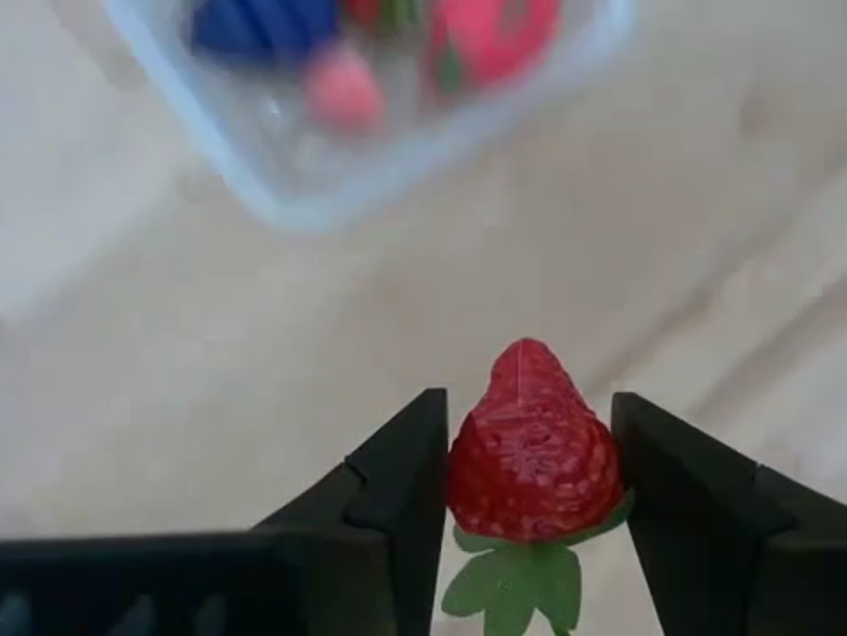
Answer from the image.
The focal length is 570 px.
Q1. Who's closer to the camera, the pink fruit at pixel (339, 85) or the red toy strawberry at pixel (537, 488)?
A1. the red toy strawberry

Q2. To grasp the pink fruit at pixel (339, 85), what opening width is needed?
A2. approx. 3.0cm

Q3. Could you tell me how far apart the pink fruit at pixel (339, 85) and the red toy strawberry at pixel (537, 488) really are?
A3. approx. 19.2cm

